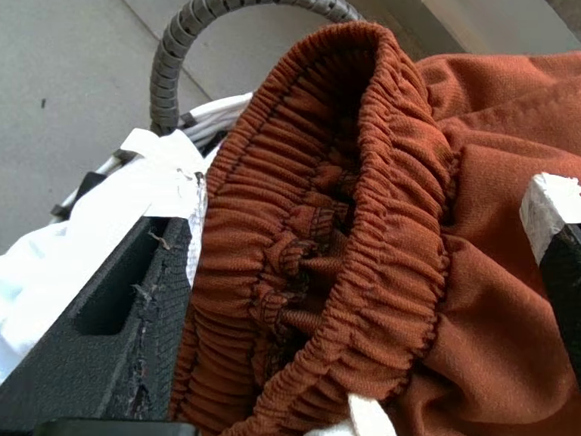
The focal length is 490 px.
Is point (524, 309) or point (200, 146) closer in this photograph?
point (524, 309)

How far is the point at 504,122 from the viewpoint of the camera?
166 mm

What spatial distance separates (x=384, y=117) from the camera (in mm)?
135

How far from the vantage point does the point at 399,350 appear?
130 mm

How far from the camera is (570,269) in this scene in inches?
3.34

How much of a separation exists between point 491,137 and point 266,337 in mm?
94

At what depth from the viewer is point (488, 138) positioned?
15.3cm

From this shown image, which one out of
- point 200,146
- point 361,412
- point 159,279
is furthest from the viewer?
point 200,146

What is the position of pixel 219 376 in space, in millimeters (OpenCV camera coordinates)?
(-22, 51, 163)

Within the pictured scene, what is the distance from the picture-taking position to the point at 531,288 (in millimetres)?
138

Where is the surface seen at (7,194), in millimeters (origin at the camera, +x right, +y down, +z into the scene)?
(-320, -28, 583)

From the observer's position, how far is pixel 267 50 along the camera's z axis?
597 millimetres

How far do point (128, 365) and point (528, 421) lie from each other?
115mm

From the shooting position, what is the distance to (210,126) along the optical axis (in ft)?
0.876

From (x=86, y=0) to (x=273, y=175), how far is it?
54.4cm

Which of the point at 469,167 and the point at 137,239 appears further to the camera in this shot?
the point at 469,167

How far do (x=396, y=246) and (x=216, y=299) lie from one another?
2.23 inches

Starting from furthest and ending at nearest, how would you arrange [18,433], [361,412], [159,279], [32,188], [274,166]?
1. [32,188]
2. [274,166]
3. [361,412]
4. [159,279]
5. [18,433]

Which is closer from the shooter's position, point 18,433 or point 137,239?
point 18,433

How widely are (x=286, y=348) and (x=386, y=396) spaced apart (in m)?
0.031

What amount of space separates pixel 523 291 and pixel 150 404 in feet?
0.334

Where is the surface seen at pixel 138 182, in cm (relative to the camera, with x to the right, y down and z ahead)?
(-6.9, -1.7, 23.1)

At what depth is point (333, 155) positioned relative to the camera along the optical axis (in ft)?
0.576
